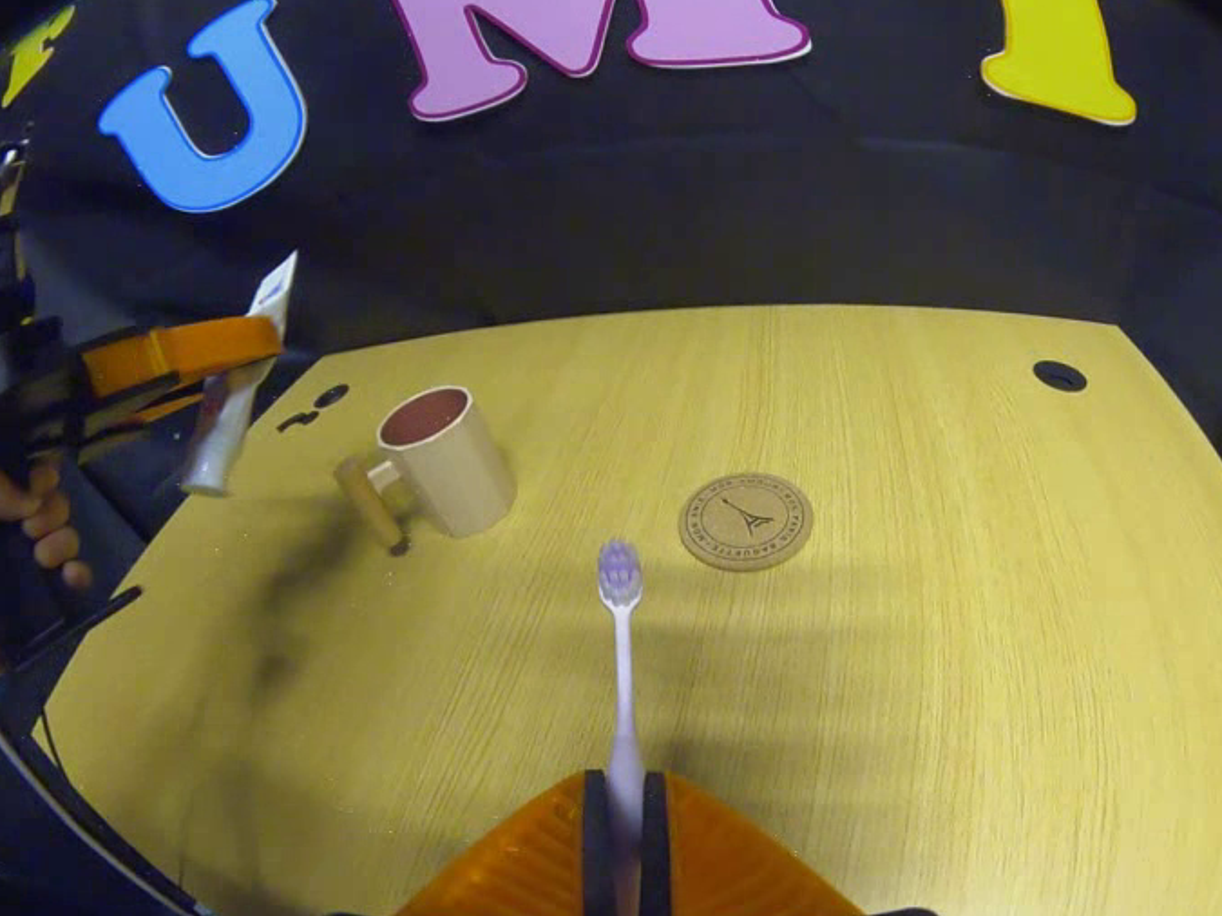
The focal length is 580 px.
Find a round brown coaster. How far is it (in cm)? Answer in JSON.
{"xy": [748, 516], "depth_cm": 40.0}
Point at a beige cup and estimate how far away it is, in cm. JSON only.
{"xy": [442, 457], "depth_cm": 40.1}
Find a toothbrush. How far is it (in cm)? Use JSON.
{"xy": [620, 562], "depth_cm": 18.0}
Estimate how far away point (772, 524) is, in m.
0.389
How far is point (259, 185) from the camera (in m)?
0.476
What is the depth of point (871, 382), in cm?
47.1
